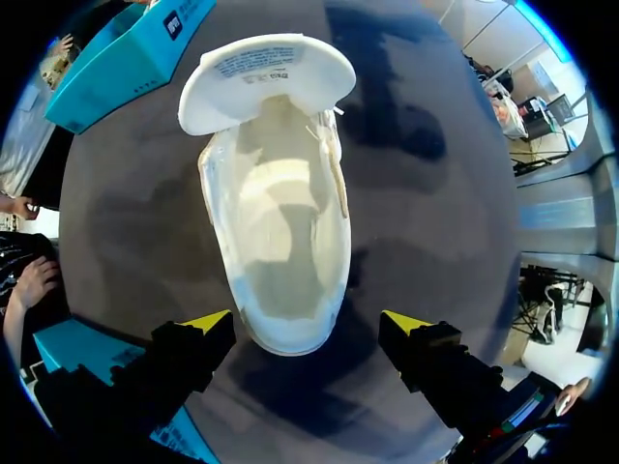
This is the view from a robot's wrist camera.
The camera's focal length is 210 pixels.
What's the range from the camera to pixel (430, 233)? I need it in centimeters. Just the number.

22.2

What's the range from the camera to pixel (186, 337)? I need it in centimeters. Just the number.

6.1

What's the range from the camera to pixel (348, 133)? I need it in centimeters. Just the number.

21.6

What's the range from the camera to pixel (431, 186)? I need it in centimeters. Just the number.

22.3

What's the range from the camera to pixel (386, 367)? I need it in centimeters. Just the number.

21.7

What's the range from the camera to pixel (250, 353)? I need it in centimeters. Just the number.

20.6

